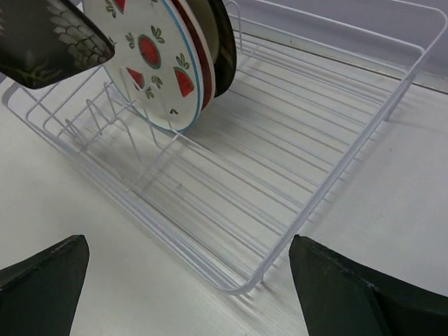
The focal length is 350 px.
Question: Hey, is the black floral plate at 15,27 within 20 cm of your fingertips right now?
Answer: nope

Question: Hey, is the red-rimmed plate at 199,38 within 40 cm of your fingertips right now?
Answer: yep

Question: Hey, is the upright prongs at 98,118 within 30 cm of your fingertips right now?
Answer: nope

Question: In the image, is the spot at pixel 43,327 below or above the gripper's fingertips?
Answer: below

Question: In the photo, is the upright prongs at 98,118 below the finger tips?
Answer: nope

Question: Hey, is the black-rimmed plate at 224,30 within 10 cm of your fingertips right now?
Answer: nope

